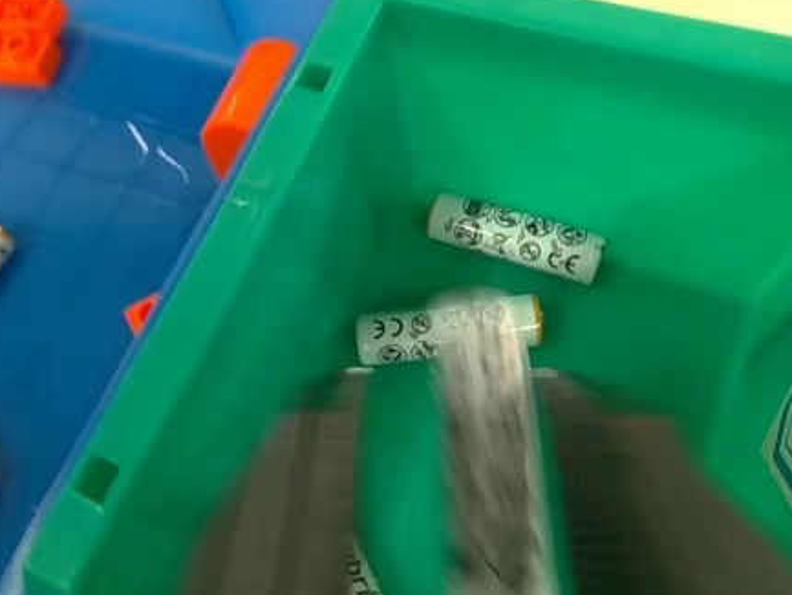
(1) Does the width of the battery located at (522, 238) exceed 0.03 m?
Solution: No.
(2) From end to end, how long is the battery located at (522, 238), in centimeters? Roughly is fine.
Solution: 5 cm, roughly.
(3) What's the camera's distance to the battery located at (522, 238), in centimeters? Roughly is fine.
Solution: 20 cm or so.
